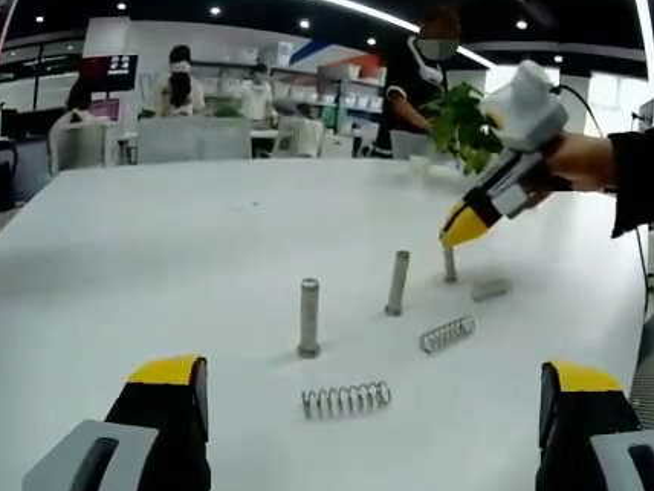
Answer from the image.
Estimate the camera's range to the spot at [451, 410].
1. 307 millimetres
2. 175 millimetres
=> 2
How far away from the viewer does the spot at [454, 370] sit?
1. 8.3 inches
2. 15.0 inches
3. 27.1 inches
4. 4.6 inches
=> 1
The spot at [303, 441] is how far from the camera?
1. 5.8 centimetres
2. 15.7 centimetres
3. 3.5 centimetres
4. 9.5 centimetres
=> 2
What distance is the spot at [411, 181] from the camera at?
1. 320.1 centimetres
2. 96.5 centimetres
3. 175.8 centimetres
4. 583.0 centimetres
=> 2
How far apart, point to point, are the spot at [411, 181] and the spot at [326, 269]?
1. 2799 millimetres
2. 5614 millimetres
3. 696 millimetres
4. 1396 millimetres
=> 3
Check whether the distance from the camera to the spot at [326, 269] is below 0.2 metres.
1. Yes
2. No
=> 2
